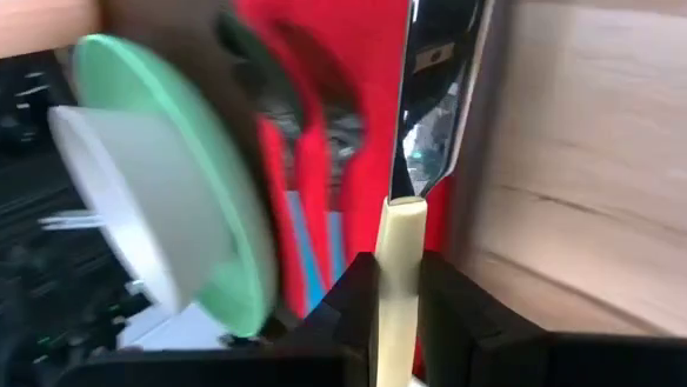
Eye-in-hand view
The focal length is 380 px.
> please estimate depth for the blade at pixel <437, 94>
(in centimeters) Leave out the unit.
7.8
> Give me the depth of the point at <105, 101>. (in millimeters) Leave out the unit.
332
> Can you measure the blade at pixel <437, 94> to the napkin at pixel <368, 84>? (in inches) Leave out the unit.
2.9
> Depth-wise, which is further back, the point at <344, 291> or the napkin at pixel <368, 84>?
napkin at pixel <368, 84>
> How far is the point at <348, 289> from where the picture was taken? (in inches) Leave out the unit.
3.0
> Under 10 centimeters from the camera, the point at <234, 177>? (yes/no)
no
